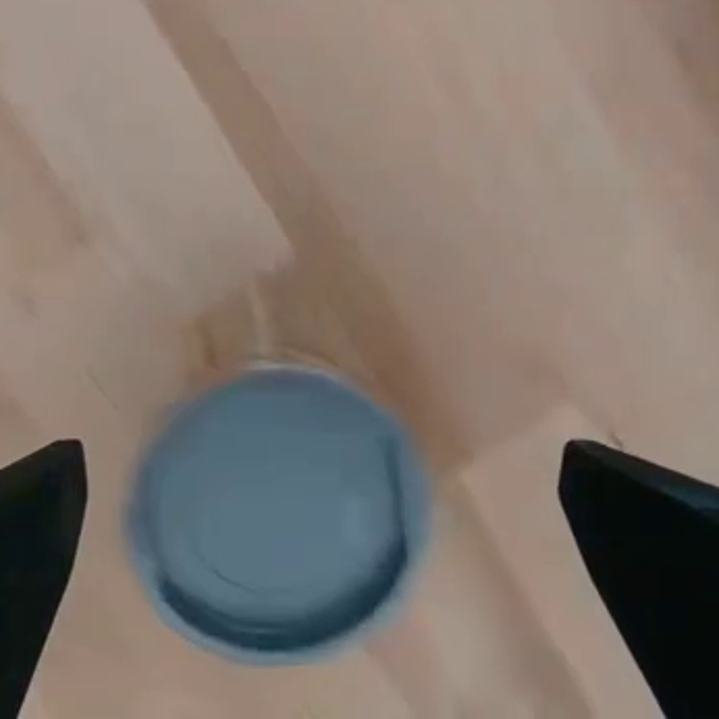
[request] Is the separation between the blue-grey-topped can near column 281, row 497 and the tool tip below 3 inches?
[reply] yep
